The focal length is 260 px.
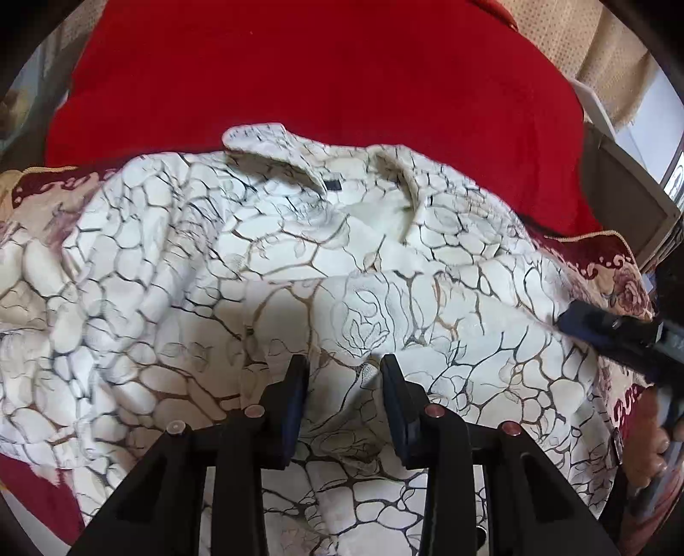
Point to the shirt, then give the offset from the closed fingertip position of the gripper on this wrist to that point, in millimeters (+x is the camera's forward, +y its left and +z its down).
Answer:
(180, 257), offset (15, 103, -58)

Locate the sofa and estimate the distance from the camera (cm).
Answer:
(325, 73), 30.6 cm

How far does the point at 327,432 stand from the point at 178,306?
0.113 metres

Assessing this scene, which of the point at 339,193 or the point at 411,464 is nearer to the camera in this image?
the point at 411,464

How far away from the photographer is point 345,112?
0.335 m

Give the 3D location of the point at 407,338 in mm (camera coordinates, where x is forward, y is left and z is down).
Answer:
(142, -37, 25)

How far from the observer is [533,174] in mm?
403

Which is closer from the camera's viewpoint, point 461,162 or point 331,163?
point 331,163

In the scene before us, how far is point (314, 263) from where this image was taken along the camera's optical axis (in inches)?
7.54

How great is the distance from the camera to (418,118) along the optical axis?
0.352m

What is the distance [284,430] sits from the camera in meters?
0.072

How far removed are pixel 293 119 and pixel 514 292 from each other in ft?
1.191

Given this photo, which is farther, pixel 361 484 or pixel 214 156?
pixel 214 156

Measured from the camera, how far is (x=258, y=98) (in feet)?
0.989

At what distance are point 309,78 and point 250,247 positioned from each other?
0.324 metres

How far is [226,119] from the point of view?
0.301 meters

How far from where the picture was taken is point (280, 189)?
0.697ft

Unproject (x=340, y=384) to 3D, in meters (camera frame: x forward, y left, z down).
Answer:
(0.119, 0.001, 0.043)

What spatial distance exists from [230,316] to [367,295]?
0.276 ft

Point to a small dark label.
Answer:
[332,185]
